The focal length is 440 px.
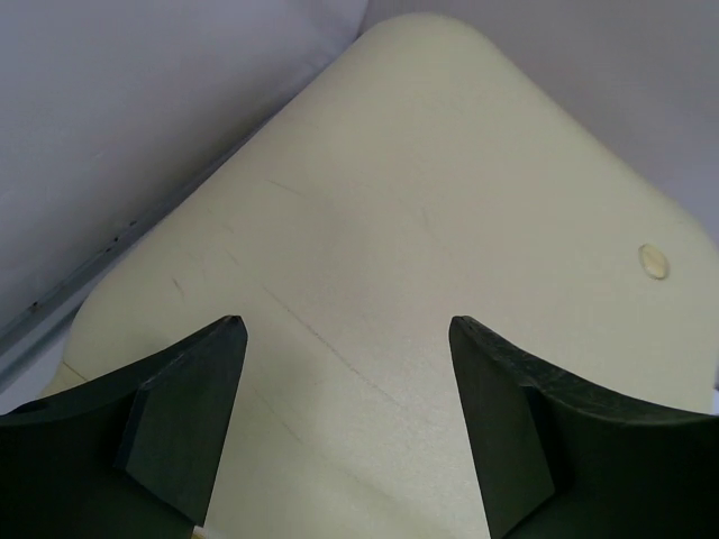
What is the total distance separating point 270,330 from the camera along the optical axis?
8.38 inches

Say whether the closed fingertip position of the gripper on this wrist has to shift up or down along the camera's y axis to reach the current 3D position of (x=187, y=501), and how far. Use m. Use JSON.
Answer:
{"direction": "down", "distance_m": 0.037}

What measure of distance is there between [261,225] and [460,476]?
166 millimetres

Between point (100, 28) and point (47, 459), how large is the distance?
0.265 meters

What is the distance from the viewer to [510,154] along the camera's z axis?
1.003 ft

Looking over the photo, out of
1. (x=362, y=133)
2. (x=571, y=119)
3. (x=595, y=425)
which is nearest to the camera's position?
(x=595, y=425)

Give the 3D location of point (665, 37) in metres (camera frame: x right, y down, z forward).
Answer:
(0.270, -0.213, 0.388)

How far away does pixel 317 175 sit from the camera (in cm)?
24.5

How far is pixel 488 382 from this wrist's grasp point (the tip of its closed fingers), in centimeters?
5.7

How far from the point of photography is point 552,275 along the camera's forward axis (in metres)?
0.289

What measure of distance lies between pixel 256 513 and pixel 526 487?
0.148 meters

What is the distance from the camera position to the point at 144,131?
1.124 ft

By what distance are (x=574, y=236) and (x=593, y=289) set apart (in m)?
0.039

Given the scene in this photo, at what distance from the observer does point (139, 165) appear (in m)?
0.373

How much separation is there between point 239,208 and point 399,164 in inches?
3.99

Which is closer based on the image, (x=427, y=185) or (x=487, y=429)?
(x=487, y=429)

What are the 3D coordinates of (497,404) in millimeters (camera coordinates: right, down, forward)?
(31, 30, 101)

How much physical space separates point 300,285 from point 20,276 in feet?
0.870

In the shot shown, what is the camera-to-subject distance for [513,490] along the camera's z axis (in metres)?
0.091

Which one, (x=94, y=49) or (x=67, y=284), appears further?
(x=67, y=284)

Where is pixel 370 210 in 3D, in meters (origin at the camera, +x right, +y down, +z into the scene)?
(0.004, -0.037, 0.251)

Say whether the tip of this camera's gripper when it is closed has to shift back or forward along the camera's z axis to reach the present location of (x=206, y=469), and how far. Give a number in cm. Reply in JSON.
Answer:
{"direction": "back", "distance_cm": 3.4}

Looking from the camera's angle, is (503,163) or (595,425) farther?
(503,163)

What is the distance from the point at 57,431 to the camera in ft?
0.199

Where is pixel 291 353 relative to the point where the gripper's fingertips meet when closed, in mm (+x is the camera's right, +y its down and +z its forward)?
(-29, 21, 64)

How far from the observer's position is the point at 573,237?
306 mm

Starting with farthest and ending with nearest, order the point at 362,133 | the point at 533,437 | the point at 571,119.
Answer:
the point at 571,119 > the point at 362,133 > the point at 533,437
